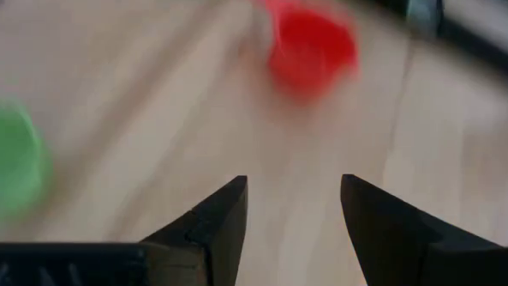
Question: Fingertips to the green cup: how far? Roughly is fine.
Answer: That's about 0.21 m.

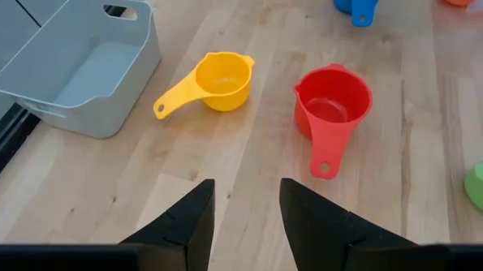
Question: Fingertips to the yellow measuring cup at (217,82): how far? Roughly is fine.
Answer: That's about 0.29 m.

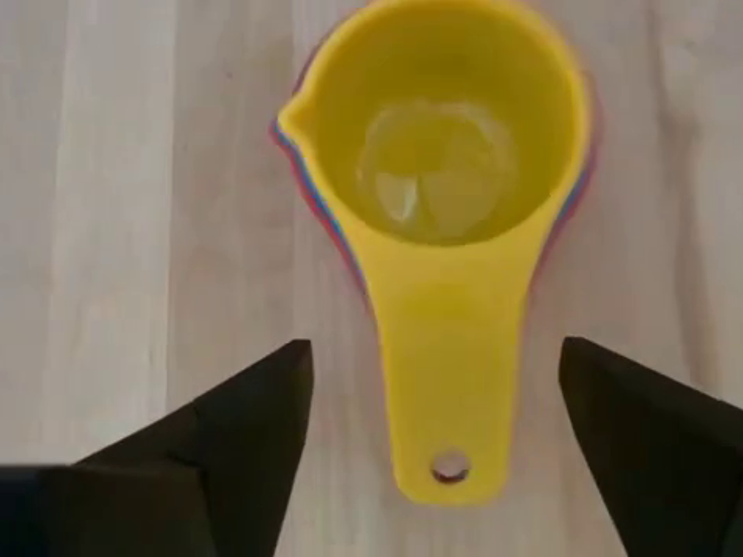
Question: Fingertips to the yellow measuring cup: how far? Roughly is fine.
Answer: That's about 0.10 m.

